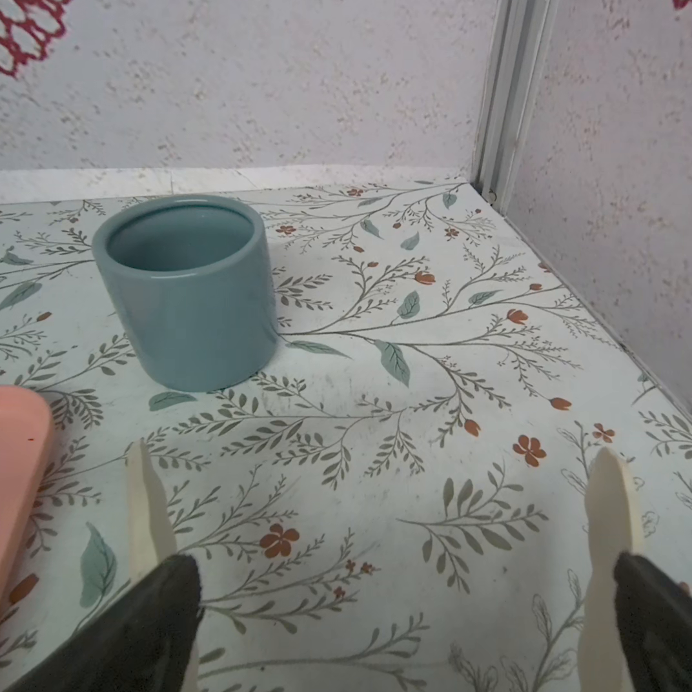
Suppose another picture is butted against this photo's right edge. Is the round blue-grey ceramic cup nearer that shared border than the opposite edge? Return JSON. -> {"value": "no"}
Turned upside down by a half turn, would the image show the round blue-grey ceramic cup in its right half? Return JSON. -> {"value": "yes"}
